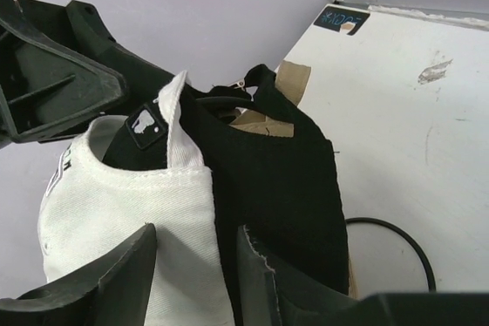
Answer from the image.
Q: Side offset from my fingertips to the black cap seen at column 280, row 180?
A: right 3.8 cm
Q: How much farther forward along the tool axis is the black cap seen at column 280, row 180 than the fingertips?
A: 2.1 cm
